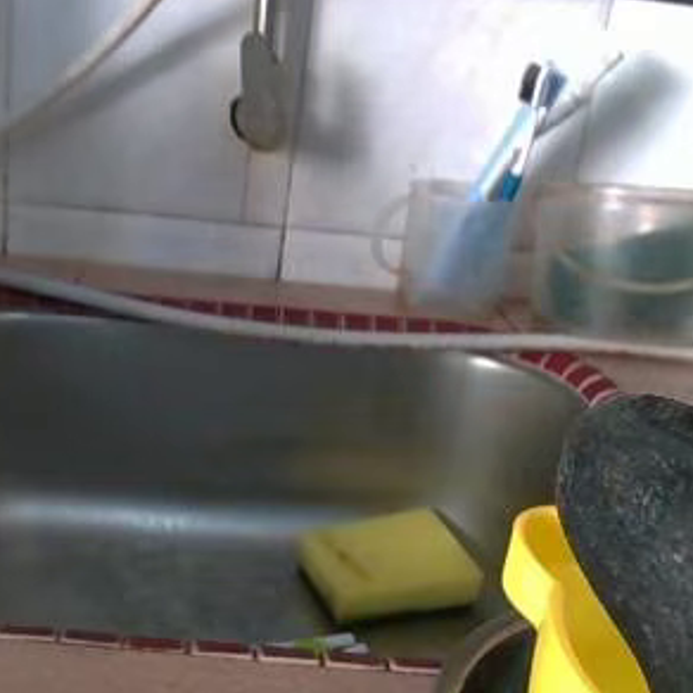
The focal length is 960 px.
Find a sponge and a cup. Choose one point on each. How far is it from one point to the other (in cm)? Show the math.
Sponge: at (392, 566), depth ≈ 57.6 cm
Cup: at (454, 257), depth ≈ 59.9 cm
Gap across the image ≈ 19.3 cm
Depth gap = 59.9 - 57.6 = 2.3 cm
Distance = √(gap across the image² + depth gap²) = √(19.3² + 2.3²) = 19.4 cm
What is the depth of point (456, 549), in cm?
58.9
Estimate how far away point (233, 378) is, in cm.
59.6
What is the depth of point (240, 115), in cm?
57.1
